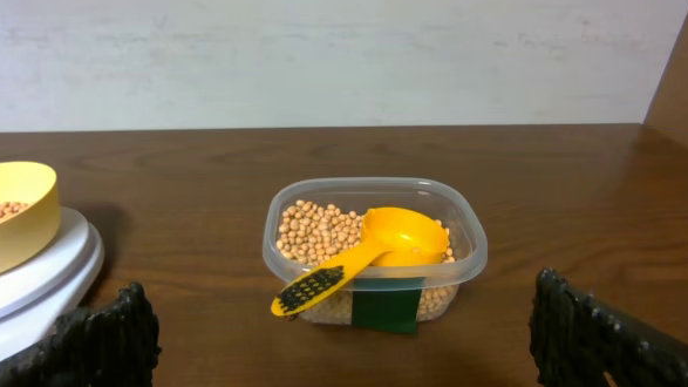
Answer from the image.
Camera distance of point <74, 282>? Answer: 291 millimeters.
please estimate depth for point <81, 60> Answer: 529 millimeters.
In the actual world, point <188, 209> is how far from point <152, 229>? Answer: 44 millimeters.
